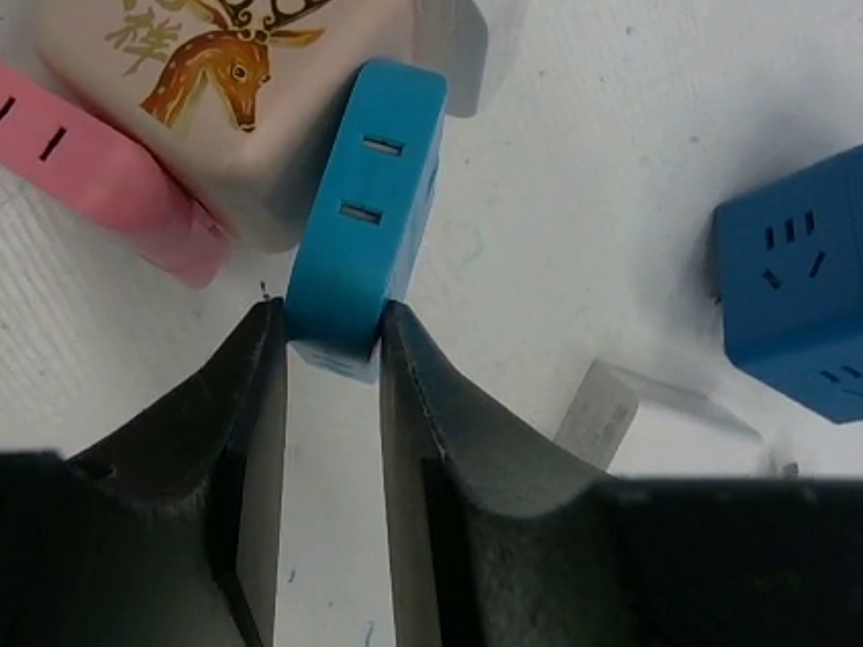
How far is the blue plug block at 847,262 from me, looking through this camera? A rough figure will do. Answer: The depth is 22 cm.
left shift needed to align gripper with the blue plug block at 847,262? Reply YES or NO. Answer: NO.
